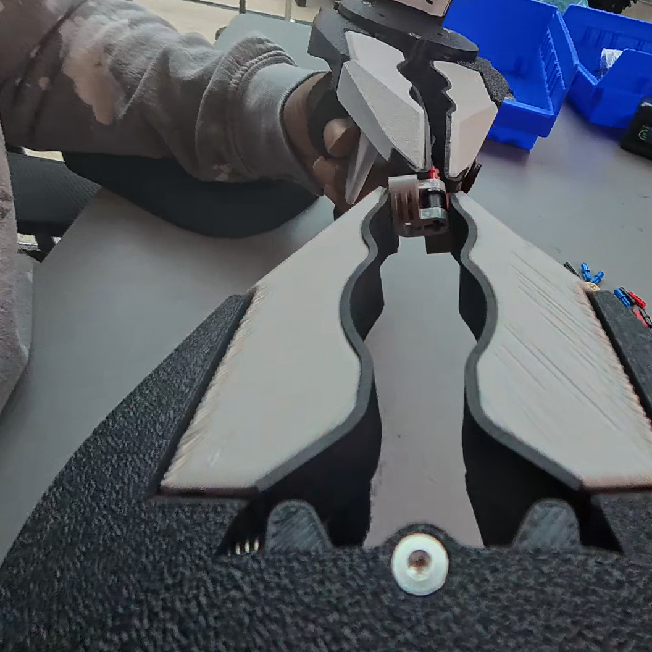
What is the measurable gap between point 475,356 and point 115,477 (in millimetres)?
53

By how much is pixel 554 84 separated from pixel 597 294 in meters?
0.495

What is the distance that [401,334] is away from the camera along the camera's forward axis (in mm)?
302

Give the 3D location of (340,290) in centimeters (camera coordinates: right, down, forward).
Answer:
(0.4, -0.8, 9.7)

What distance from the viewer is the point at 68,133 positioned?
0.360 m

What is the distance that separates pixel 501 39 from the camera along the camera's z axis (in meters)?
0.627

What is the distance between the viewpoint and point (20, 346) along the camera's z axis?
0.261m

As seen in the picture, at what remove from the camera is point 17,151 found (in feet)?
1.667

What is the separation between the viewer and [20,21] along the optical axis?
0.305 meters

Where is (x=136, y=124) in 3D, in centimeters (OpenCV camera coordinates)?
(-11.9, -13.6, 34.0)

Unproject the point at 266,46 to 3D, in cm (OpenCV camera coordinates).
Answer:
(-3.6, -18.0, 30.6)

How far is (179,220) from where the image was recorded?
1.129ft

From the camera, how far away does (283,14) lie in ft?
8.999

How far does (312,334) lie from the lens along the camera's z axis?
89 millimetres
